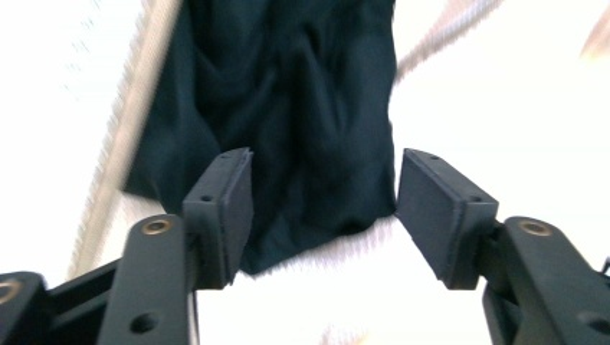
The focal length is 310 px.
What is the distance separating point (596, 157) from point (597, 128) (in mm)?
17

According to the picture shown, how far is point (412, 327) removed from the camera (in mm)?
133

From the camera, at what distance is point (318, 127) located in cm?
11.1

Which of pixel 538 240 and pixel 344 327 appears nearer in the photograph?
pixel 538 240

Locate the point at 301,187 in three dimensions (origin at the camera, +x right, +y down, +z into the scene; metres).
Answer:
(-0.001, 0.006, 0.120)

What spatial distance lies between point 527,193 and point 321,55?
0.402ft

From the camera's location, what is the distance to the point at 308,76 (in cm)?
11.0

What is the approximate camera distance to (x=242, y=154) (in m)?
0.09

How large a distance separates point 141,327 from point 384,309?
11.4 cm

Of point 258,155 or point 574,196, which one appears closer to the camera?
point 258,155

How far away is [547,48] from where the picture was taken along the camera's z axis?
6.97 inches

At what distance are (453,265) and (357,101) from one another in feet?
0.23

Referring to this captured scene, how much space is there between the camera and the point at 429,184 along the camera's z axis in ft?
0.26

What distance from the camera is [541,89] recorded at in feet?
0.56

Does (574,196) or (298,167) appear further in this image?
(574,196)

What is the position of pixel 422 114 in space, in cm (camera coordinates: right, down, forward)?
(6.2, -3.0, 16.2)

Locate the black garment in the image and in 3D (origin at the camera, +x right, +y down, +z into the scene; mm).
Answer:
[302,86], at (0, -30, 111)

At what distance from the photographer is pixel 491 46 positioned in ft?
0.57
